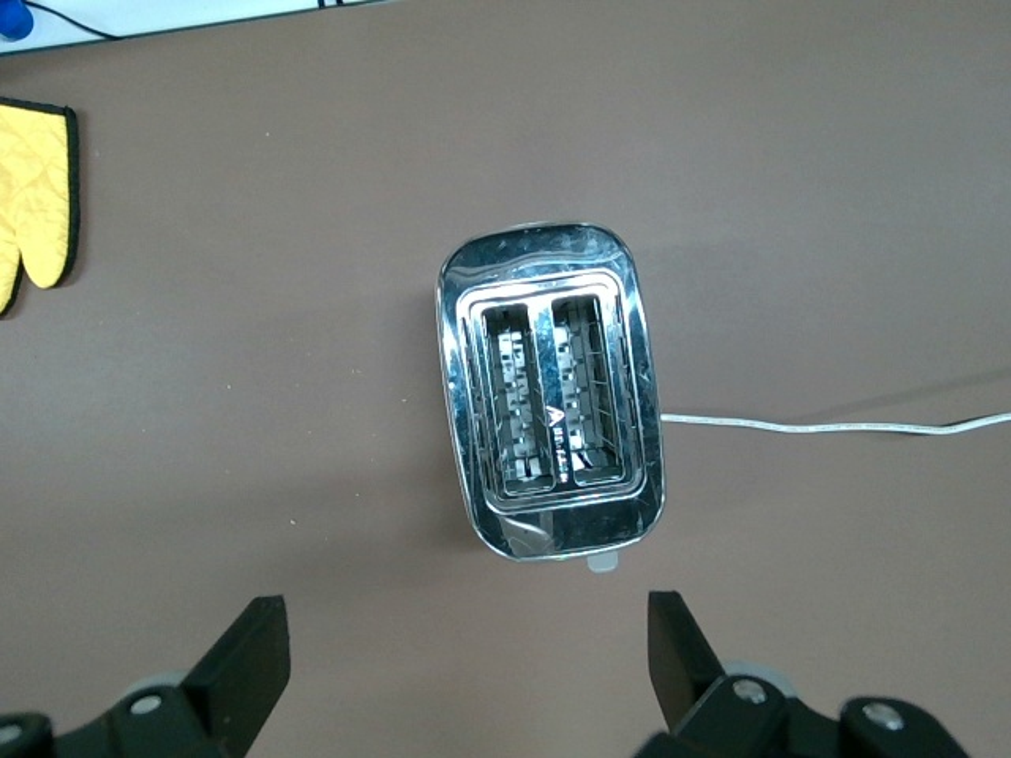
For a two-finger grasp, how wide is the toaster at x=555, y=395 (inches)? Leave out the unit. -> 6.1
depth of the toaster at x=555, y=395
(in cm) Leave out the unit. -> 44.8
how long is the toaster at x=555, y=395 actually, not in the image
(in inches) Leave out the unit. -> 9.7
